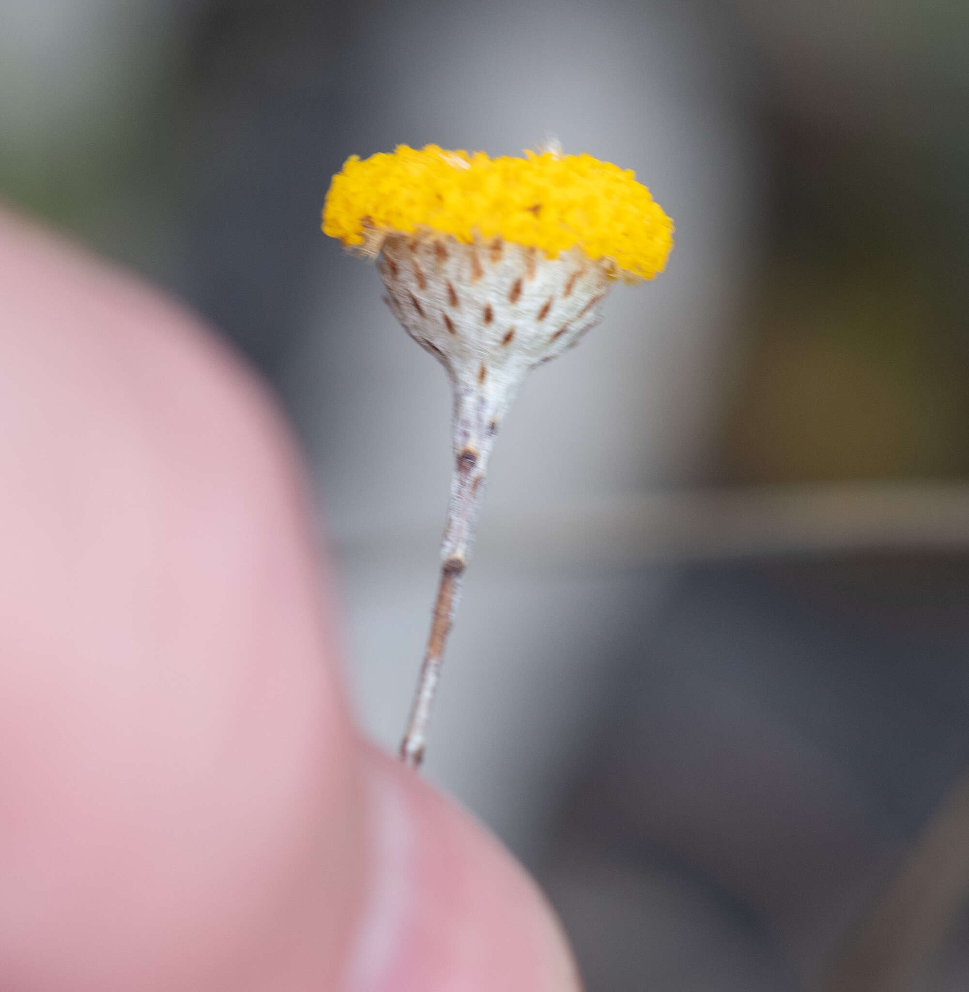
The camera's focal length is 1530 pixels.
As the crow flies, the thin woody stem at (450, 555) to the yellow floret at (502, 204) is 0.01 metres.
